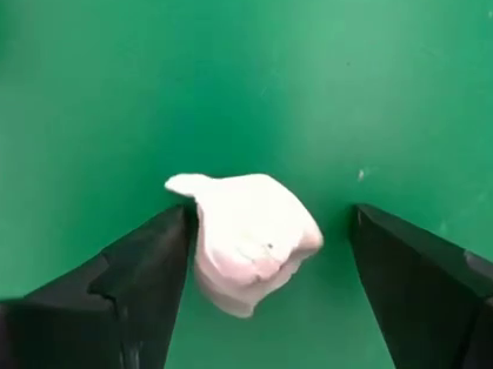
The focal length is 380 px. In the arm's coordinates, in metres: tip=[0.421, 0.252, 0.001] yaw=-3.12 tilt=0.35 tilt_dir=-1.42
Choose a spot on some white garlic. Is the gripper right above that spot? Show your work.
White garlic: at (250, 237)
Spot straight below the gripper: (267, 222)
Offset right in the image ≈ -0.005 m
Offset up in the image ≈ 0.000 m
Image right, in the arm's axes = (cos(yaw), sin(yaw)) = (cos(-3.12), sin(-3.12)) = (-1.000, -0.022)
Image up, in the arm's axes = (-sin(yaw), cos(yaw)) = (0.022, -1.000)
Move = offset right * image right + offset up * image up = -0.005 * (-1.000, -0.022) + 0.000 * (0.022, -1.000) = (0.005, 0.000) m
Target = tip + move = (0.421, 0.252) + (0.005, 0.000) = (0.426, 0.252) m
Distance to move = sqrt(0.005^2 + 0.000^2) = 0.005 m
Lined up (within 0.02 m)? 0.005 < 0.02, so yes
